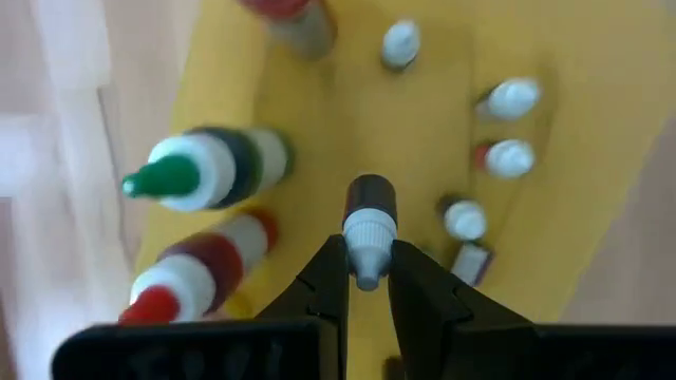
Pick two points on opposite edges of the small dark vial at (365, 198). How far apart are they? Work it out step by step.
Real size ≈ 1.7 cm
Endpoints: (347, 199), (395, 197)
Size in the image = √((395 − 347)² + (199 − 197)²) = 48 px
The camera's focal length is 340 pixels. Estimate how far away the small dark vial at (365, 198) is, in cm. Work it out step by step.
Distance from the camera = focal length × real size / size in the image = 340 × 1.7 / 48 = 12.0 cm
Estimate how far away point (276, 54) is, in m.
0.20
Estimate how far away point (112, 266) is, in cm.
23.8
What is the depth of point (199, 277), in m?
0.13
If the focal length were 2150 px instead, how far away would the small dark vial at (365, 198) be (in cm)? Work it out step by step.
Distance from the camera = focal length × real size / size in the image = 2150 × 1.7 / 48 = 76.1 cm
